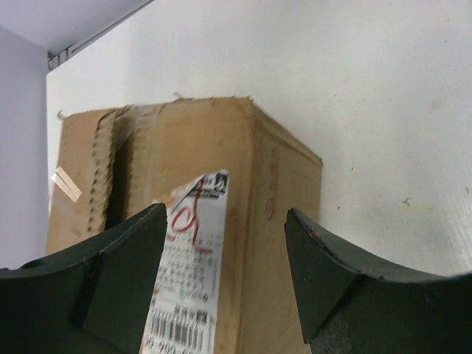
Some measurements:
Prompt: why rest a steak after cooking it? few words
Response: So it keeps its juices

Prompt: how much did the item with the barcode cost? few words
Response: Can't tell from the photo

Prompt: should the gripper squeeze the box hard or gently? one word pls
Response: Gently

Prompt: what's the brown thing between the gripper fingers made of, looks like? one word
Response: Cardboard

Prompt: Are the gripper fingertips closer than 7 centimeters to the white printed label at pixel <193, 273>?
Response: yes

